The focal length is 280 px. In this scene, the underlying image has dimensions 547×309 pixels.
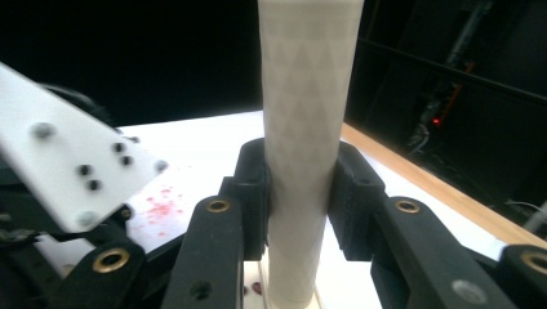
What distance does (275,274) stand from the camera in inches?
4.91

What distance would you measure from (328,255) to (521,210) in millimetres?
1654

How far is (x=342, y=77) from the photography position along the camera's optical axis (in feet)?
0.231

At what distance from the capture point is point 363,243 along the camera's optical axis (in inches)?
3.18

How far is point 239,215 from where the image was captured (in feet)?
0.223

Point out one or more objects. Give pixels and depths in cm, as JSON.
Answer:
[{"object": "brush", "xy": [308, 129], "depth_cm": 7.5}]

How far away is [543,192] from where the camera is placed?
4.311 feet

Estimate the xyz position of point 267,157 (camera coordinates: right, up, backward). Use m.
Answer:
(-0.002, -0.001, -0.088)

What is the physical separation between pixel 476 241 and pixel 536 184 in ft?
4.747

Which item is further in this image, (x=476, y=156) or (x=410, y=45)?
(x=476, y=156)

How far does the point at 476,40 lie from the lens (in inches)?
64.35

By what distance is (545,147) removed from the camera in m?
1.306

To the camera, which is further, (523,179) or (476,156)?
(476,156)

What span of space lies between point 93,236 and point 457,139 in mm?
1989

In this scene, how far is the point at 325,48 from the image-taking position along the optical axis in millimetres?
64

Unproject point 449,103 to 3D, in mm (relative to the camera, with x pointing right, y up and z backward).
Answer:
(1109, 319, -1750)

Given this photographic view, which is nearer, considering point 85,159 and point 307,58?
point 307,58

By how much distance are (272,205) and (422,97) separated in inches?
74.59
